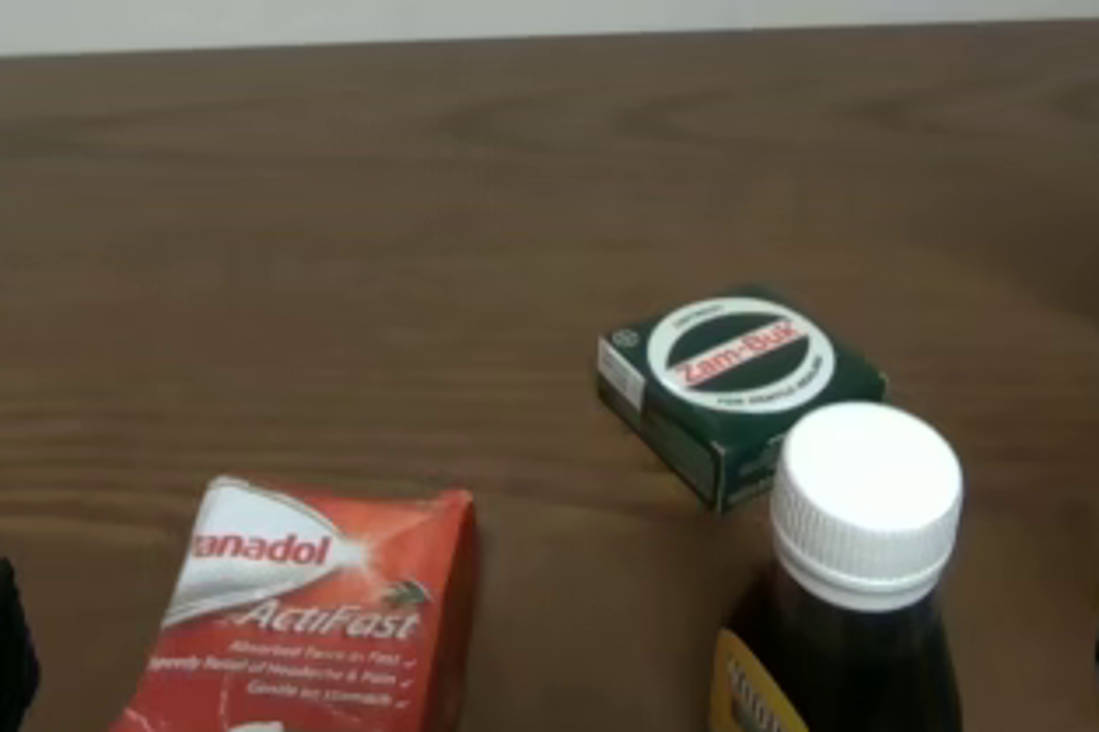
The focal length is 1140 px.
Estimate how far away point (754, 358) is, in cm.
34.5
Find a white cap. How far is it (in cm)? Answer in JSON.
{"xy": [866, 499], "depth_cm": 18.1}
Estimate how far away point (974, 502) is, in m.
0.328
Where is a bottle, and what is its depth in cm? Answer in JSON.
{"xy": [834, 723], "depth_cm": 19.8}
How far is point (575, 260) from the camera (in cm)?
44.1
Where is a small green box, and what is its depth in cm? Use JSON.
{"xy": [726, 366], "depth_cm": 34.3}
